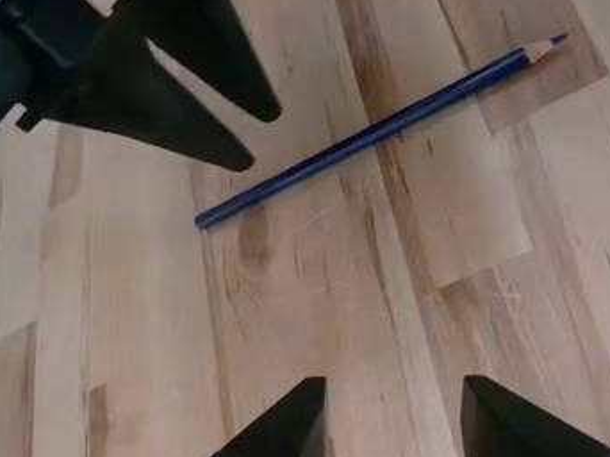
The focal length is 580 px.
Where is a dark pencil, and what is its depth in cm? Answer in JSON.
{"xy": [527, 56], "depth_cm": 21.1}
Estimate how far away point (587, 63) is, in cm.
20.3
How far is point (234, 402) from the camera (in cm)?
23.9
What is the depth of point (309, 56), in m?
0.277
